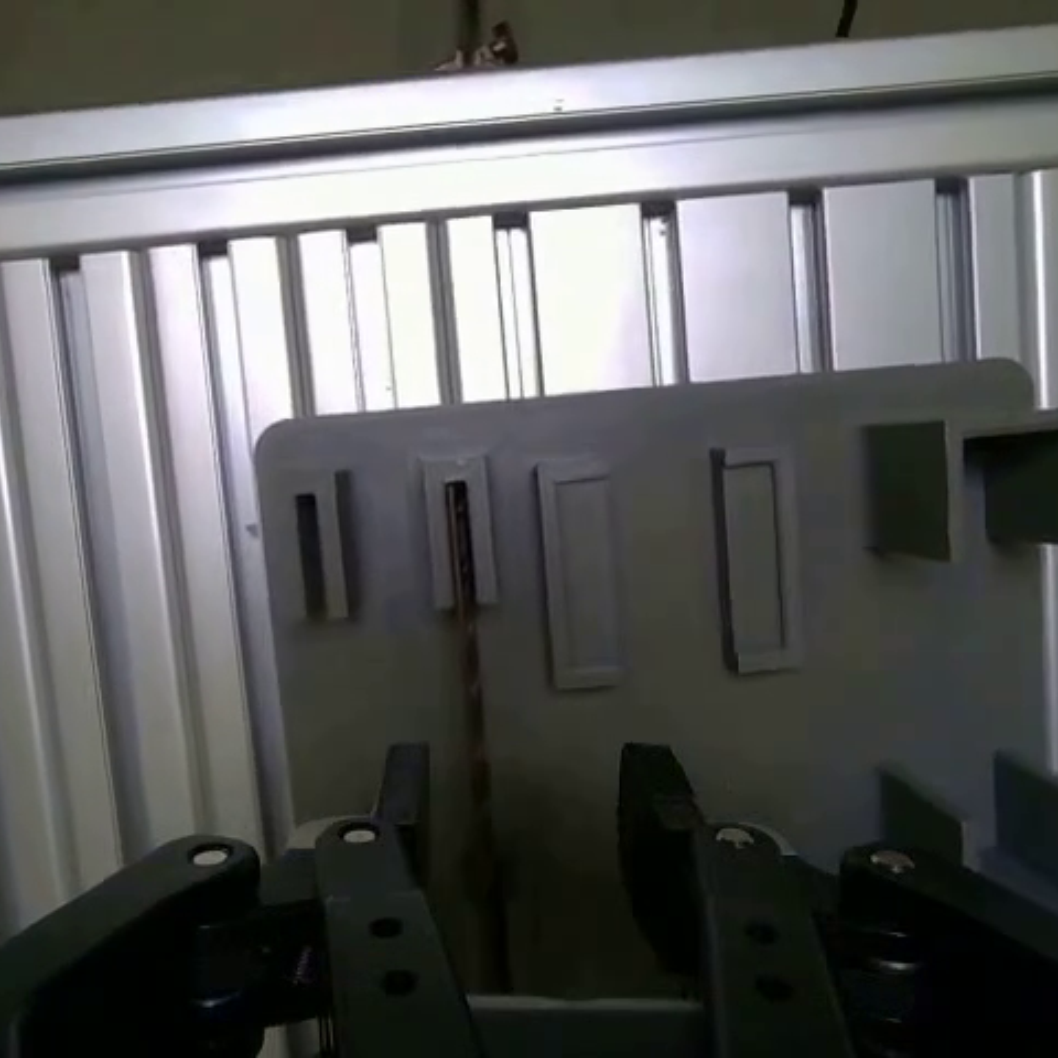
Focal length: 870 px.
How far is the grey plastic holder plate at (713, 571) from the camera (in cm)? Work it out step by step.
True span ≈ 20.5 cm
Edge pixels: (285, 723), (1040, 655)
Span in the image = √((1040 - 285)² + (723 - 655)²) = 758 px
Depth = focal length × true span / span in the image = 870 × 20.5 / 758 = 23.5 cm
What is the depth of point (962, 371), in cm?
22.8
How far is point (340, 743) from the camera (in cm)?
23.3
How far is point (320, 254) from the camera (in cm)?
23.1
